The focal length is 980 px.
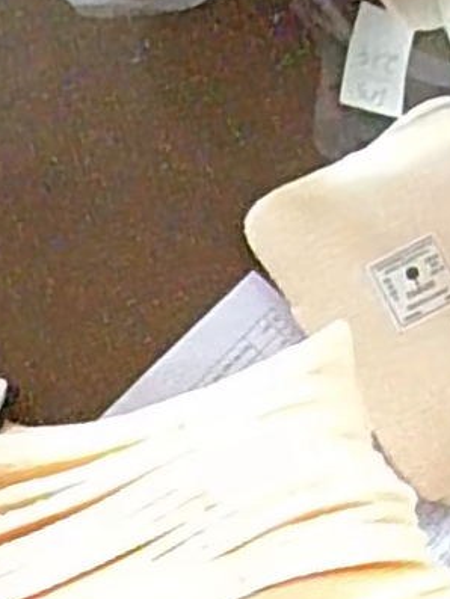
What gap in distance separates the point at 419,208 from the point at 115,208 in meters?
0.122

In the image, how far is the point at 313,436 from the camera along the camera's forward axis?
0.247m

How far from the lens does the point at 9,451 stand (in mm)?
260

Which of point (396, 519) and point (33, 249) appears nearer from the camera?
point (396, 519)

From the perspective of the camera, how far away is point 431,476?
37.1 cm

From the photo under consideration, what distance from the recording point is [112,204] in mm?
405

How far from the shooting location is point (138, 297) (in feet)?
1.299

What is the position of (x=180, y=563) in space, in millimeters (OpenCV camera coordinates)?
(-11, 66, 244)

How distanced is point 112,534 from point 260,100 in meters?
0.222

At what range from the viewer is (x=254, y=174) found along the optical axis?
407 millimetres

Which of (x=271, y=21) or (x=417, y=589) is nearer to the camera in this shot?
(x=417, y=589)

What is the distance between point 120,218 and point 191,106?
0.186 feet

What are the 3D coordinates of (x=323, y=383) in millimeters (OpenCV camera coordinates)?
(25, 22, 252)

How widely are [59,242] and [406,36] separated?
17.1cm

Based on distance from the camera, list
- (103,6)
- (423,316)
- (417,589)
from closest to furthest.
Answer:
(417,589)
(423,316)
(103,6)

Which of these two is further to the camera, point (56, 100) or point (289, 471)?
point (56, 100)

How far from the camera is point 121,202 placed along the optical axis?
1.330 feet

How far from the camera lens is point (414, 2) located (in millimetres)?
421

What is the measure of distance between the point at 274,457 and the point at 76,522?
0.054 metres

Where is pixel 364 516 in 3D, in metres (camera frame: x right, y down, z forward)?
(0.034, 0.053, 0.240)

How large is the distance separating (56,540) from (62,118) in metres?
0.213

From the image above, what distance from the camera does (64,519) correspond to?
0.831 ft

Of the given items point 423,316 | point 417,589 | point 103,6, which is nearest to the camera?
point 417,589
